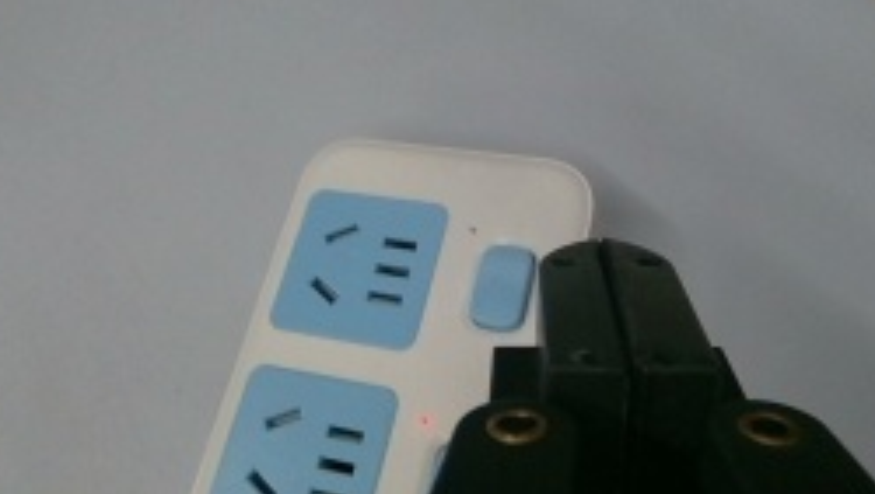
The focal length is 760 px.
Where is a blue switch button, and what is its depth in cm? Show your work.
Pixel: (509, 264)
Endpoints: (493, 330), (511, 248)
Apparent size = √((511 - 493)² + (330 - 248)²) = 84 px
Real size ≈ 1.8 cm
Distance = focal length × real size / apparent size = 760 × 1.8 / 84 = 16.3 cm
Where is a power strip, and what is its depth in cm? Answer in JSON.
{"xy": [421, 232], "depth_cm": 16.6}
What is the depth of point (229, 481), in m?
0.150
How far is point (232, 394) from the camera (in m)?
0.159
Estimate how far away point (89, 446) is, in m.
0.191
